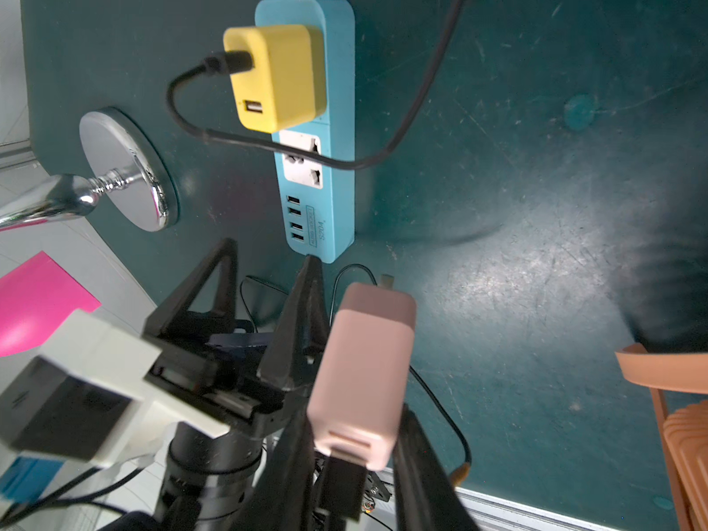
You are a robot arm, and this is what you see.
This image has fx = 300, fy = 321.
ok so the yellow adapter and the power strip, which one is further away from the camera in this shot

The power strip.

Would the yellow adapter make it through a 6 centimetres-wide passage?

Yes.

